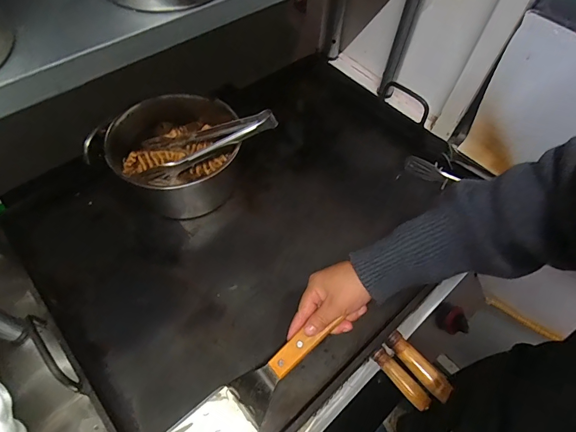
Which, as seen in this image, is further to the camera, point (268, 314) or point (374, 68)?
point (374, 68)

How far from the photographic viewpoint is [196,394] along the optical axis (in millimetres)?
432

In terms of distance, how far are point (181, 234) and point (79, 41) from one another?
11.63 inches

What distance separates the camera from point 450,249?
0.35m

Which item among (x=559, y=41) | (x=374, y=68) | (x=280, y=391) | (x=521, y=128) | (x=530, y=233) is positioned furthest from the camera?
(x=374, y=68)

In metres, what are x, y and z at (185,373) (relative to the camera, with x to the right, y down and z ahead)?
(-0.126, 0.194, 0.446)

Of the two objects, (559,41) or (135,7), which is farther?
(559,41)

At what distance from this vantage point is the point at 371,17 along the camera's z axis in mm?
728

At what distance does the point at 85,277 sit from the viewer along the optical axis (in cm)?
50.3

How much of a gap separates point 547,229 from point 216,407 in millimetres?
390

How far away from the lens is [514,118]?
0.59 m

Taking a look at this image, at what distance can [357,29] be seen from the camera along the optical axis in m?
0.77

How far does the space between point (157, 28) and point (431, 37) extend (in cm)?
58.6

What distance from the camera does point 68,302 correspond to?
1.589 feet

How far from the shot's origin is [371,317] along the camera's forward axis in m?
0.47

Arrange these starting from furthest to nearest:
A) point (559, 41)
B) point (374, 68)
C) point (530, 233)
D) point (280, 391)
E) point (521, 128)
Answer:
1. point (374, 68)
2. point (521, 128)
3. point (559, 41)
4. point (280, 391)
5. point (530, 233)

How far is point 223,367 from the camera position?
44.8 centimetres

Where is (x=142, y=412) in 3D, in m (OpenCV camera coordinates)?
(-0.168, 0.227, 0.419)

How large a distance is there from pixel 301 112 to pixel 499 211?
0.44m

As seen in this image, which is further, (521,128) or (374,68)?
(374,68)

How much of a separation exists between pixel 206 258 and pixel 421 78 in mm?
639

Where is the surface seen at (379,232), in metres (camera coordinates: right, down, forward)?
(0.148, 0.027, 0.585)

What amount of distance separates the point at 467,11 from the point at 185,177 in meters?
0.56
